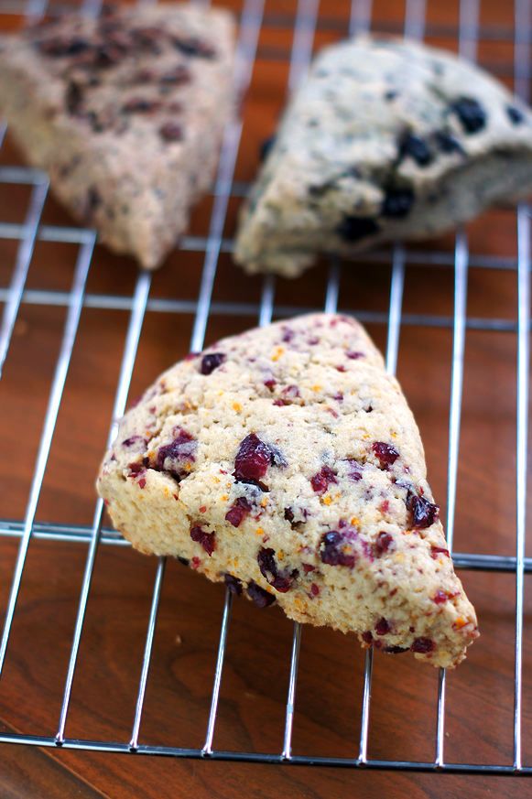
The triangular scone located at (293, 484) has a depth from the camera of 225 millimeters.
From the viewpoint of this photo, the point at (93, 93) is 298 millimeters away.
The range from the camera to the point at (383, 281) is 302 millimeters.
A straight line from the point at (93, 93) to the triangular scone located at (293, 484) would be 146 millimeters long.
